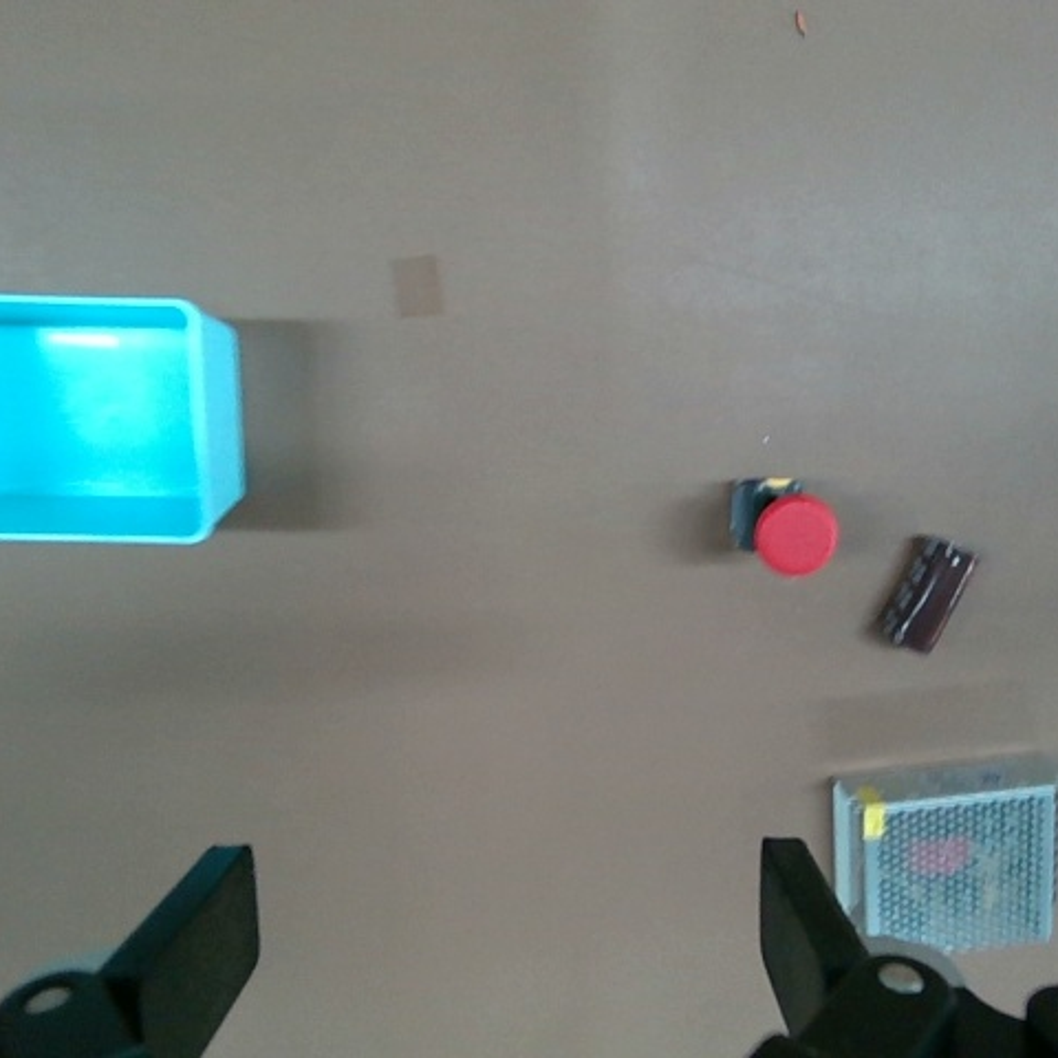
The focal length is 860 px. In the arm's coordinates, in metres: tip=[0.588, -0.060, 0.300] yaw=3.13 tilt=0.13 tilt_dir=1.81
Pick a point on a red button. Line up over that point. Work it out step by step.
Red button: at (796, 530)
Going straight down, the gripper lands at: (529, 534)
Offset right in the picture ≈ 0.124 m
Offset up in the picture ≈ 0.014 m
Picture right, in the arm's axes = (cos(yaw), sin(yaw)) = (cos(3.13), sin(3.13)) = (-1.000, 0.012)
Picture up, in the arm's axes = (-sin(yaw), cos(yaw)) = (-0.012, -1.000)
Move = offset right × picture right + offset up × picture up = 0.124 × (-1.000, 0.012) + 0.014 × (-0.012, -1.000) = (-0.124, -0.013) m
New position = tip + move = (0.588, -0.060) + (-0.124, -0.013) = (0.464, -0.073) m
Distance to move = √((-0.124)² + (-0.013)²) = 0.125 m
Lined up before moving (within 0.02 m)? 0.125 ≥ 0.02, so no
